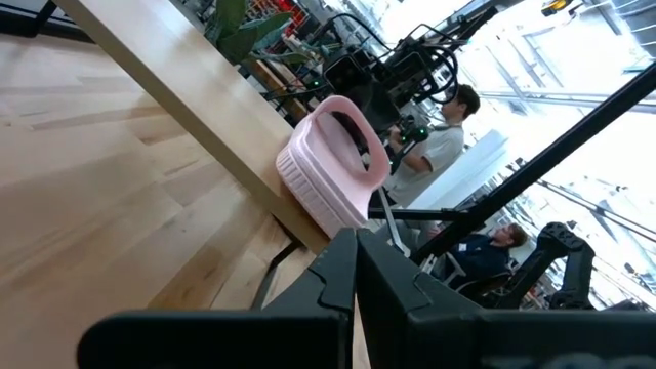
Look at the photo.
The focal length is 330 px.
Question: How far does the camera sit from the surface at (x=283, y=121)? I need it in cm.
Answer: 38.6 centimeters or so.

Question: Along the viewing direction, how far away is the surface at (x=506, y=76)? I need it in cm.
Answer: The camera is 390.7 centimeters from the surface at (x=506, y=76).

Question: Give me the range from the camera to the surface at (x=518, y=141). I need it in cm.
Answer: Estimated at 397.5 centimeters.

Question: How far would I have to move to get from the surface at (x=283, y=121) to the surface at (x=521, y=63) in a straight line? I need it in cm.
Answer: About 432.3 centimeters, straight-line.

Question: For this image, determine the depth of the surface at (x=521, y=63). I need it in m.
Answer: About 3.808 meters from the camera.

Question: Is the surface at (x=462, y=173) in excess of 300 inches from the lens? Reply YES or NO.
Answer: NO

